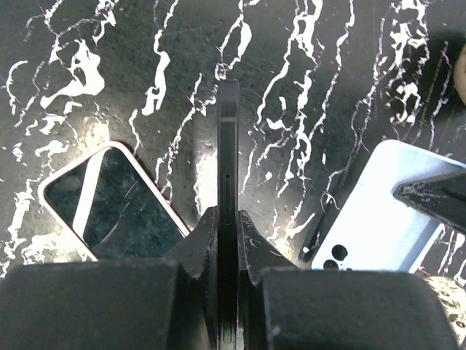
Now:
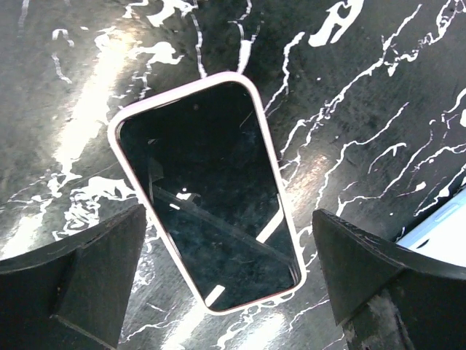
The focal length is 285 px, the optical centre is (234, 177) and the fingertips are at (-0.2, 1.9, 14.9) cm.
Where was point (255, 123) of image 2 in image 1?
[131, 168]
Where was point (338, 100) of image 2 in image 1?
[178, 139]
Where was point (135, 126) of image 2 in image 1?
[54, 187]
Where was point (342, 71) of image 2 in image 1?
[171, 122]
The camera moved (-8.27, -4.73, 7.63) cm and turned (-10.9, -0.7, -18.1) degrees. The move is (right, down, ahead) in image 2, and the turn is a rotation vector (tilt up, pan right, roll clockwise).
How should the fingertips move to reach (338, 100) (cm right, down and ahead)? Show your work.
Match in image 1: (178, 139)
Lens distortion: small
Corrected for the turn = (178, 139) rotated by (10.9, 0.7, 18.1) degrees = (203, 67)
Parallax in x = 203 - 338 = -135 px
Pixels from centre = 203 - 234 = -31 px
Depth = (focal length * move right - pixels from centre * move ahead) / parallax = (285 * (-8.27) - (-31) * 7.63) / (-135) = (-2356.95 - (-236.53)) / (-135) = -2120.42 / (-135) = 15.7 cm
Right of the camera = (x - centre x) * depth / focal length = (338 - 234) * 15.7 / 285 = 5.7 cm
Down from the camera = (y - centre y) * depth / focal length = (100 - 177) * 15.7 / 285 = -4.2 cm
Offset = (right, down, depth) - fingertips = (5.7, -4.2, 15.7) - (-0.2, 1.9, 14.9) = (5.9, -6.1, 0.8) cm
Between the fingers? no
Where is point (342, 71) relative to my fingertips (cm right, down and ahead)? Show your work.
Match in image 1: (171, 122)
Lens distortion: small
Corrected for the turn = (171, 122) rotated by (10.9, 0.7, 18.1) degrees = (201, 46)
Parallax in x = 201 - 342 = -141 px
Pixels from centre = 201 - 234 = -33 px
Depth = (focal length * move right - pixels from centre * move ahead) / parallax = (285 * (-8.27) - (-33) * 7.63) / (-141) = (-2356.95 - (-251.79)) / (-141) = -2105.16 / (-141) = 14.9 cm
Right of the camera = (x - centre x) * depth / focal length = (342 - 234) * 14.9 / 285 = 5.6 cm
Down from the camera = (y - centre y) * depth / focal length = (71 - 177) * 14.9 / 285 = -5.5 cm
Offset = (right, down, depth) - fingertips = (5.6, -5.5, 14.9) - (-0.2, 1.9, 14.9) = (5.8, -7.4, 0.0) cm
Between the fingers? no
